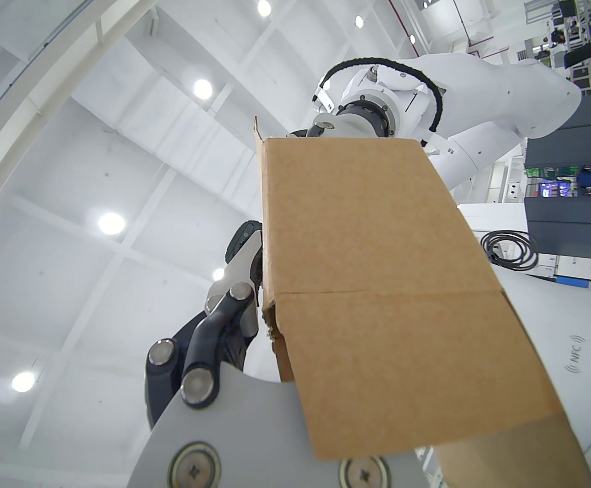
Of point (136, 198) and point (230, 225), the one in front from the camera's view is point (136, 198).
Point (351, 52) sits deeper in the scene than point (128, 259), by 1.74 metres.
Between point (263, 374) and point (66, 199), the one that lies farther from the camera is point (263, 374).
